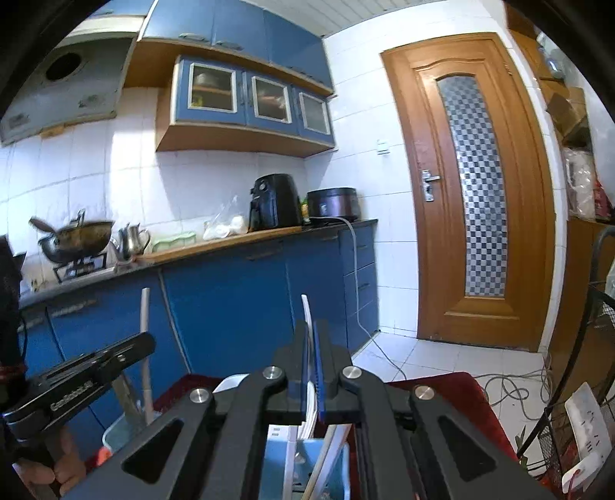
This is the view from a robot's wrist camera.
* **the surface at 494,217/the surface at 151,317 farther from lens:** The surface at 494,217
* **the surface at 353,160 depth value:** 143.5 centimeters
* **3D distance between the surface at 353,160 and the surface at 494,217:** 95.8 centimeters
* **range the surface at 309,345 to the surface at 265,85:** 138.4 centimeters
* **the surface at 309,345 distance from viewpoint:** 11.3 centimeters
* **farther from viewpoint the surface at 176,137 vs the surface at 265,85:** The surface at 265,85
